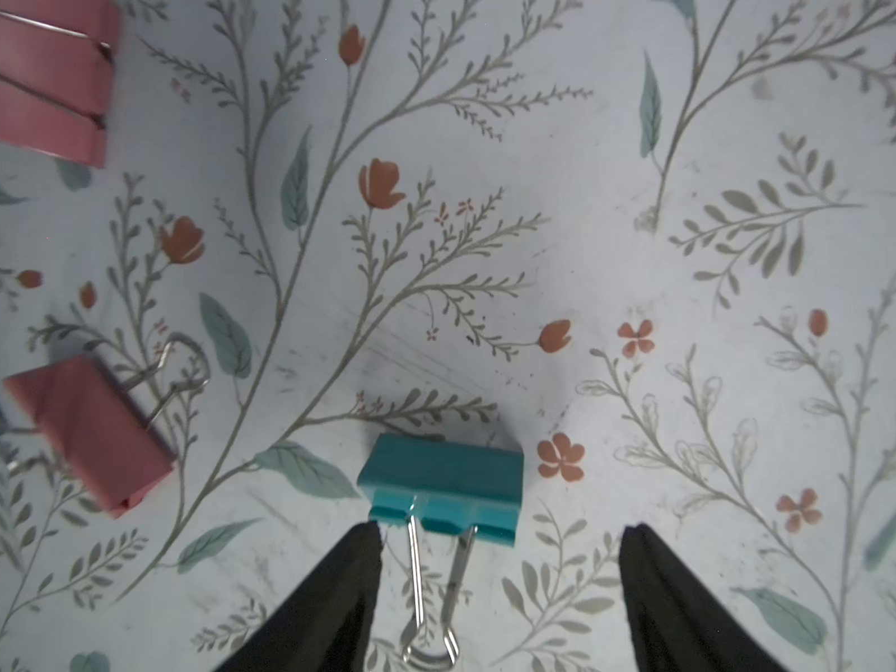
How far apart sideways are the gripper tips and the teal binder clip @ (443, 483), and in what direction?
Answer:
It's 0.020 metres left.
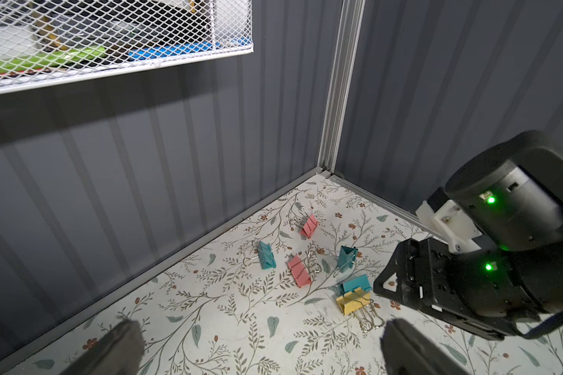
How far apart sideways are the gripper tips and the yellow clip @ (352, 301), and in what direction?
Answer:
It's 0.150 metres right.
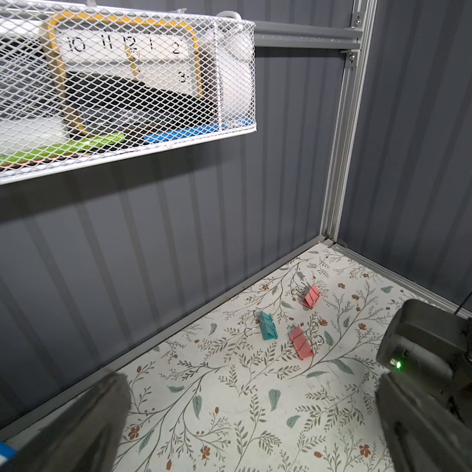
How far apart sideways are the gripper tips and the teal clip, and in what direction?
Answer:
It's 0.035 metres right.
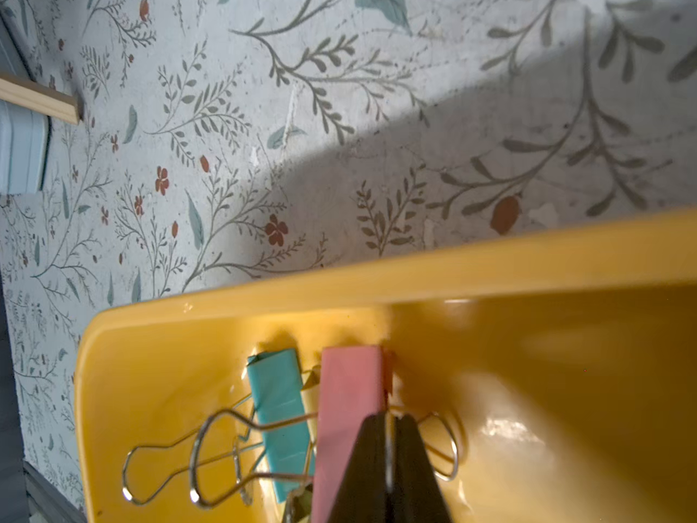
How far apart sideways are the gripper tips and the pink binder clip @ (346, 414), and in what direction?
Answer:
It's 0.013 metres left.
